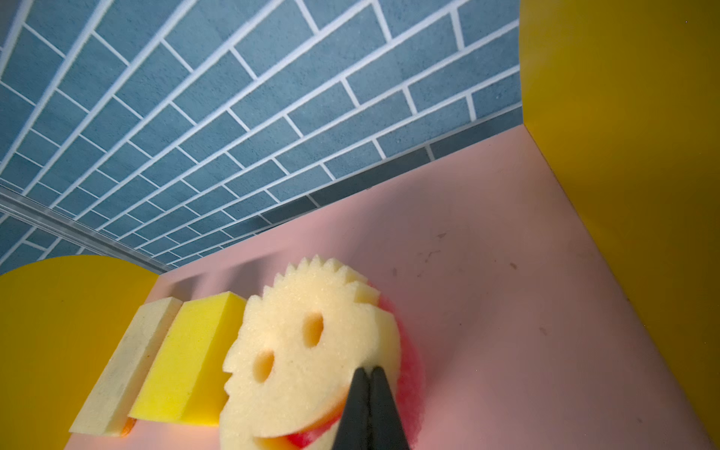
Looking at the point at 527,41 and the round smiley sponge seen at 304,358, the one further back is the point at 527,41.
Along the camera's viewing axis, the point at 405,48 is 26.5 centimeters out.
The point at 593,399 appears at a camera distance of 10.0 centimeters.
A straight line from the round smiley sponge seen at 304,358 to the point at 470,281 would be 9.8 centimeters long.
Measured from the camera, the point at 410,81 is 29.0 centimeters away.
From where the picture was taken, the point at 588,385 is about 10.2 centimeters away.
